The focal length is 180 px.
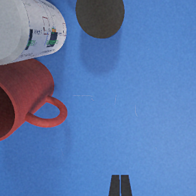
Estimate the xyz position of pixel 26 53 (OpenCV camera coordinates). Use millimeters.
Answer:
(-59, -37, 166)

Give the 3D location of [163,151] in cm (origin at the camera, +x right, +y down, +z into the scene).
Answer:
(11.6, 9.4, 30.4)

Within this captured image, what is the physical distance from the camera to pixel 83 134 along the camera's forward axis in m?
0.308

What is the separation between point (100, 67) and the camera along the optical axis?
0.272m

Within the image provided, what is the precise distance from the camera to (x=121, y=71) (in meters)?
0.271

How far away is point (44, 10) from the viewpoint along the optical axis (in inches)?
7.46

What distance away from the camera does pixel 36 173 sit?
341 mm

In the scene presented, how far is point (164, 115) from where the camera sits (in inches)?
11.19

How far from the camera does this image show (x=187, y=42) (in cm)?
25.0

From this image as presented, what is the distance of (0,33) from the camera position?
0.151 metres

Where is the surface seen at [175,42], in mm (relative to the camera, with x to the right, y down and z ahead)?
(109, -77, 252)

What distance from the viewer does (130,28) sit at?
253 millimetres
